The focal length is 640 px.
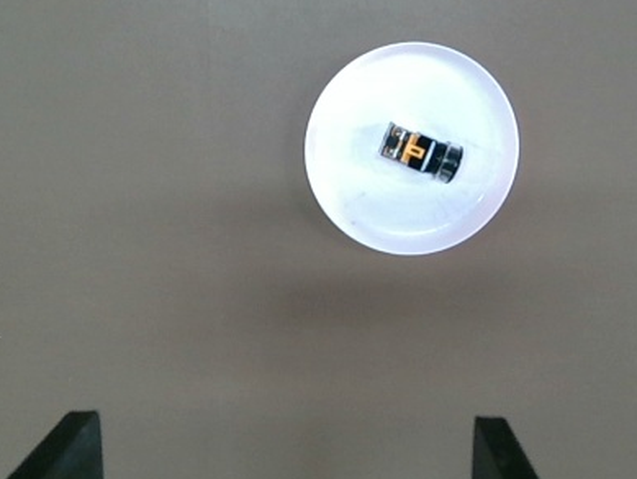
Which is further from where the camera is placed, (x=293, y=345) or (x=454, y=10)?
(x=293, y=345)

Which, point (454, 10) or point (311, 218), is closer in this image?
point (454, 10)

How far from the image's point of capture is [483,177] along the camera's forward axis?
1.854ft

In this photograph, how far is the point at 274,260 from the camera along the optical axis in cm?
59.6

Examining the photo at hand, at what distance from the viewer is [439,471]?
25.37 inches

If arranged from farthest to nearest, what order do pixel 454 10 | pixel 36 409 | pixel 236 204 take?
pixel 36 409 → pixel 236 204 → pixel 454 10

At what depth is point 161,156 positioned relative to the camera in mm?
576

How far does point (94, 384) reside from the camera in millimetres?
636

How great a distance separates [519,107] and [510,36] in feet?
0.203

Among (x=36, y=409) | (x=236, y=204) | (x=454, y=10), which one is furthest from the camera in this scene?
(x=36, y=409)

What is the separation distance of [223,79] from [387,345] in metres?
0.290

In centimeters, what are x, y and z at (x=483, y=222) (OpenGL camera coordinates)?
(14.7, 1.5, -56.0)

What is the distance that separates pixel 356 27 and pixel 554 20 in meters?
0.171

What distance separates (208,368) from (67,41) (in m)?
0.328

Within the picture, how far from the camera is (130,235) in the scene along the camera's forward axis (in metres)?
0.596

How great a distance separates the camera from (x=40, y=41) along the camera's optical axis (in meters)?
0.554

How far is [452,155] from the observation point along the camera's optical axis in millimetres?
532

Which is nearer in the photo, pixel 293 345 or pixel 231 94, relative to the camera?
pixel 231 94

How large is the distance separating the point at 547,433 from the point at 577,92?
1.087 feet

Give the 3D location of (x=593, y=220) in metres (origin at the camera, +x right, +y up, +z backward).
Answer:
(0.253, 0.017, -0.574)

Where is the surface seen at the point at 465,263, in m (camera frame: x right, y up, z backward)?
(0.137, -0.022, -0.589)

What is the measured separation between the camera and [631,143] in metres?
0.554

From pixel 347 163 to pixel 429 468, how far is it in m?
0.318
